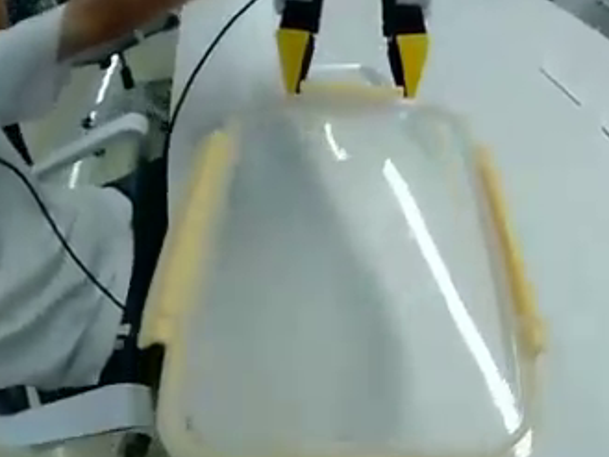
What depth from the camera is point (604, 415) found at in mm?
193

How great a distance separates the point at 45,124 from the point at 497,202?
2.344m

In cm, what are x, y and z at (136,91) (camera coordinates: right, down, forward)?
(-83.4, -71.3, 172.9)

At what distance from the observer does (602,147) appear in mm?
413

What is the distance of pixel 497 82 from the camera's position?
489 millimetres

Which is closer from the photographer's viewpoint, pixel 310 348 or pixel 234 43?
pixel 310 348

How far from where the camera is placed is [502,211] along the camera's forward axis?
163 millimetres

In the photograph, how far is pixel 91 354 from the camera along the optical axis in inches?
18.90

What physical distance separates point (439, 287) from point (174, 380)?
0.156 metres

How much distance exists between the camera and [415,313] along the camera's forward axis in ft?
0.694

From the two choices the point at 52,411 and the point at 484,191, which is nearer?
the point at 484,191

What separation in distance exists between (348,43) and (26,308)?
56.5 cm

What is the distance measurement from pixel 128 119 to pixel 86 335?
1.442 feet

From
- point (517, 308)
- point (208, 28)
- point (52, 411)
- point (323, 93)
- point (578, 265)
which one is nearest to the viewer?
point (517, 308)

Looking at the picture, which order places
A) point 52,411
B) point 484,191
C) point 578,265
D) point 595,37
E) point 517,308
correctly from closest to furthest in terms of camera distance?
point 517,308 < point 484,191 < point 578,265 < point 52,411 < point 595,37

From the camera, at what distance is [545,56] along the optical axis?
60.7cm

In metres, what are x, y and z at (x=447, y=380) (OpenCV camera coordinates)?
(0.079, 0.082, 0.193)

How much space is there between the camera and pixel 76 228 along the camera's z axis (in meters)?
0.509

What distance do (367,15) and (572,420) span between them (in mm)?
694

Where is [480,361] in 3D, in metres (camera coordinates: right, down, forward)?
(0.101, 0.074, 0.198)

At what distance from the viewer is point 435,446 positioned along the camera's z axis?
174mm

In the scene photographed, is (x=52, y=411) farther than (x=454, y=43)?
No

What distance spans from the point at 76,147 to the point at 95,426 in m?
0.555
